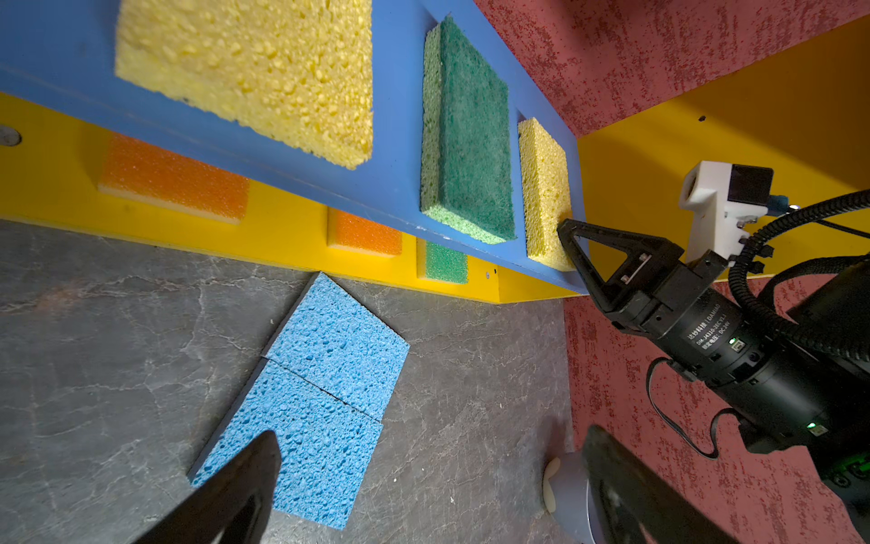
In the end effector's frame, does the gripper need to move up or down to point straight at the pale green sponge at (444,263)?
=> down
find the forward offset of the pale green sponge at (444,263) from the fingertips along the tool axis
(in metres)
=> 0.257
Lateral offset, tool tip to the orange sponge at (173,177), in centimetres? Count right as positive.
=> -15.0
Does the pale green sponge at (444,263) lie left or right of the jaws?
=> right
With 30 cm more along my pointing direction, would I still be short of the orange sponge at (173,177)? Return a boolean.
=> False
